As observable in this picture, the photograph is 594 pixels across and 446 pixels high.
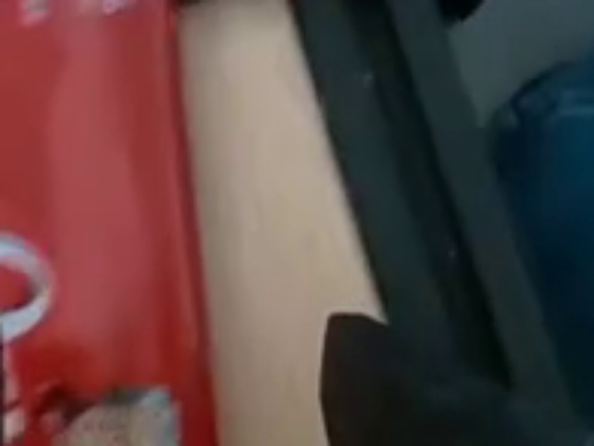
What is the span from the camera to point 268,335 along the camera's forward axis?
0.14 meters

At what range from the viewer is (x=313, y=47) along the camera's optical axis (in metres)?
0.14

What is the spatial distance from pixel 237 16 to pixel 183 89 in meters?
0.01

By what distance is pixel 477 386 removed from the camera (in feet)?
0.30

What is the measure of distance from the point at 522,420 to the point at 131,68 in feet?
0.23

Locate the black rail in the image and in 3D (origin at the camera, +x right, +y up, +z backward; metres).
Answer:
(380, 95), at (0.011, 0.018, -0.146)

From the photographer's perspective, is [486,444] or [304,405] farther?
[304,405]

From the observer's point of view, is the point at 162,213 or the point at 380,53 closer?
the point at 162,213

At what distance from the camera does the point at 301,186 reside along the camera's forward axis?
143mm

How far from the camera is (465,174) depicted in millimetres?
145

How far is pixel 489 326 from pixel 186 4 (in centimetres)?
6.2

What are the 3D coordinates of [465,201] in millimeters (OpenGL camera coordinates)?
(22, 3, -144)

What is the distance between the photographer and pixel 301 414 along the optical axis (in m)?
0.14

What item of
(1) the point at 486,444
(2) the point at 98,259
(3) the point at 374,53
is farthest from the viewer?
(3) the point at 374,53

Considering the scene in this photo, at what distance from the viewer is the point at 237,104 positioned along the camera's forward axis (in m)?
0.14

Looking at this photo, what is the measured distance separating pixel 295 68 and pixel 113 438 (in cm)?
5.9

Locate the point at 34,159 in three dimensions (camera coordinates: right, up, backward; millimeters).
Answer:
(-34, 8, -125)

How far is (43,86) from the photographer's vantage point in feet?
0.42
